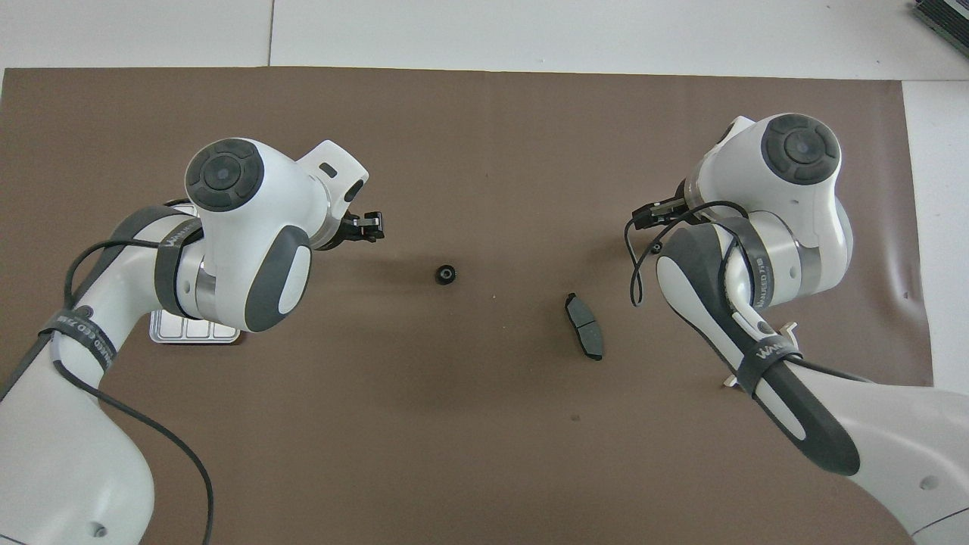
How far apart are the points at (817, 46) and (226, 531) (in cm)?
130.6
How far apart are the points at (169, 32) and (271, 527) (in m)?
0.878
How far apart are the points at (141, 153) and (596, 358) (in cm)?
85.8
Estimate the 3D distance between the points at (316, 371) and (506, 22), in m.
0.705
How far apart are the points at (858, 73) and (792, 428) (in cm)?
81.0
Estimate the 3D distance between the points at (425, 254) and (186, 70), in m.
0.550
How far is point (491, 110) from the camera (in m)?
0.925
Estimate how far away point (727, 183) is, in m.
0.534
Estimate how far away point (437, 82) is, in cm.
92.7
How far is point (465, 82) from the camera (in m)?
0.927
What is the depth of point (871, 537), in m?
0.824
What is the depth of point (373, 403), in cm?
85.2
